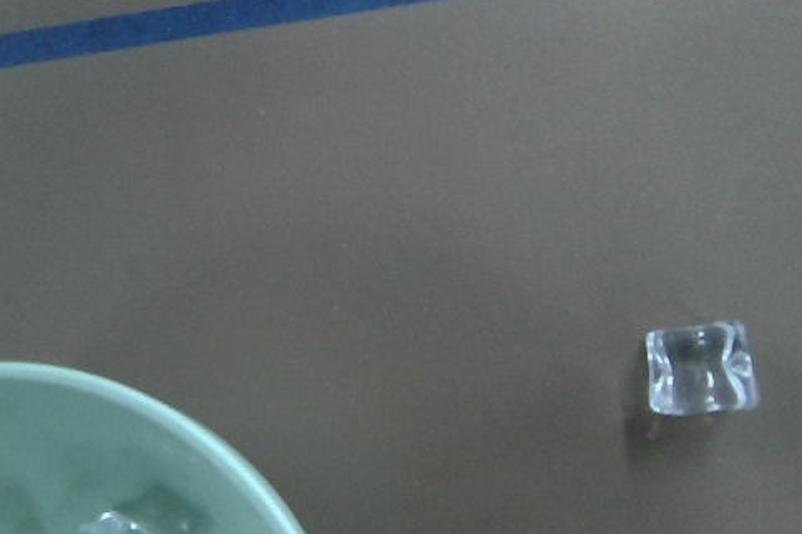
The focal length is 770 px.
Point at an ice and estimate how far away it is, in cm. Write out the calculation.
Pixel: (701, 367)
Opposite edges: (696, 327), (705, 411)
Size in the image = sqrt((705 - 696)^2 + (411 - 327)^2) = 84 px
Real size ≈ 1.8 cm
Distance from the camera = focal length * real size / size in the image = 770 * 1.8 / 84 = 16.5 cm
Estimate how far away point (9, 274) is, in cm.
20.7
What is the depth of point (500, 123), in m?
0.19
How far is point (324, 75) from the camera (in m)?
0.20
